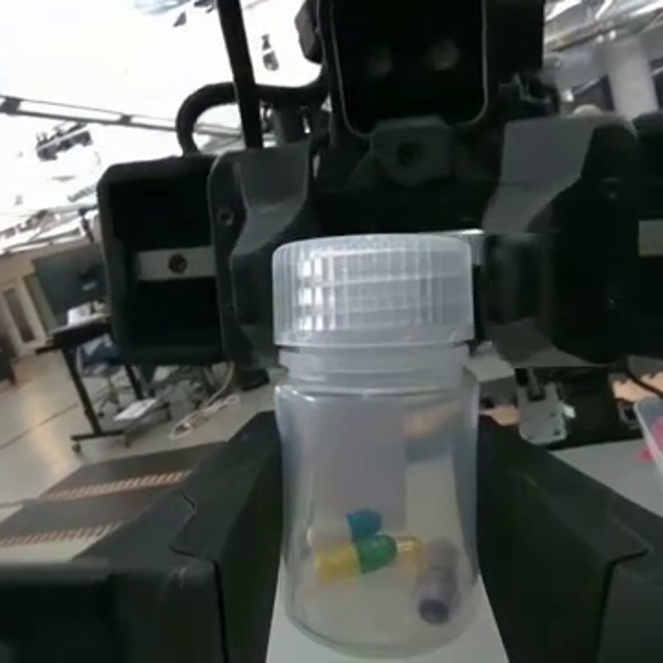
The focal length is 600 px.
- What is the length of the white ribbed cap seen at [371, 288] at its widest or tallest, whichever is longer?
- 3.1 centimetres
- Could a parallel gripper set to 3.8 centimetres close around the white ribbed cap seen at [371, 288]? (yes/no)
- yes
